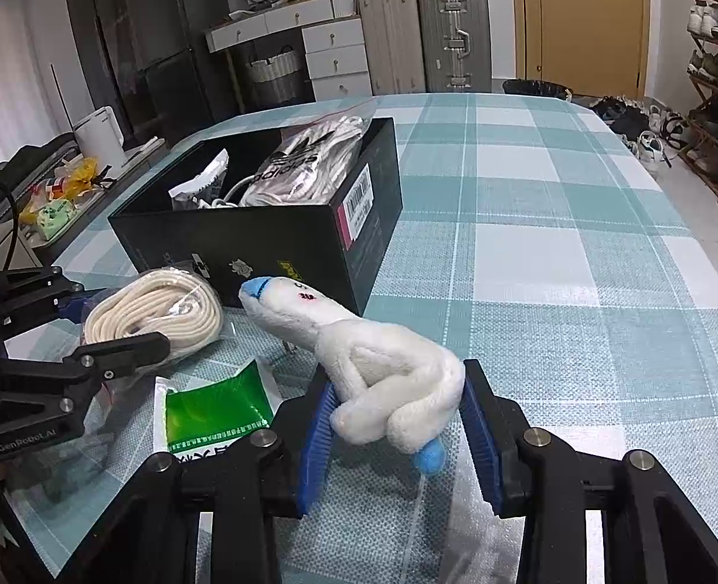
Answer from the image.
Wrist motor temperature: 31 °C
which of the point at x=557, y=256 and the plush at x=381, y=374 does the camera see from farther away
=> The point at x=557, y=256.
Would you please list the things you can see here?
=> I can see a white soft toy, a black box, bundled cord, a green and white packet, a checked tablecloth, robot grippers, drawers, a door and shoes.
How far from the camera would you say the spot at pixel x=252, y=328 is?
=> Around 0.210 m.
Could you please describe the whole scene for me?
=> A white plush toy with blue tips is positioned between the black gripper jaws above a table with a blue-green and white checked cloth. Behind it is an open black box holding plastic-wrapped items, with a bundle of cream cord and a green and white packet nearby. Farther back, the room has white drawers, a wooden door and shoes by the wall.
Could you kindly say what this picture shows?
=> It shows a robot gripper around a soft white toy at a table covered with a checked cloth, with a few packaged items nearby.
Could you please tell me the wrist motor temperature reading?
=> It is 31 °C.
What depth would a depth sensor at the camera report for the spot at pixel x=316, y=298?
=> Around 0.132 m.
